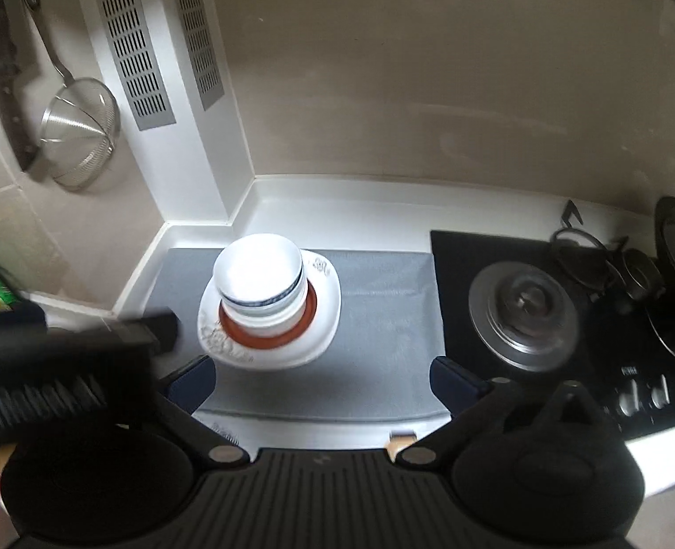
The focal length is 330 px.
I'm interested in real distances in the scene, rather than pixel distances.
Straight-line distance, the spot at pixel (425, 196) to the spot at pixel (290, 232): 10.8 inches.
Of the spot at pixel (290, 232) and the spot at pixel (221, 279), the one nearer the lens is the spot at pixel (221, 279).
Between the spot at pixel (218, 196) and the spot at pixel (425, 196), the one that comes first in depth is the spot at pixel (218, 196).
The spot at pixel (458, 55) appears at a camera distance of 16.3 inches.
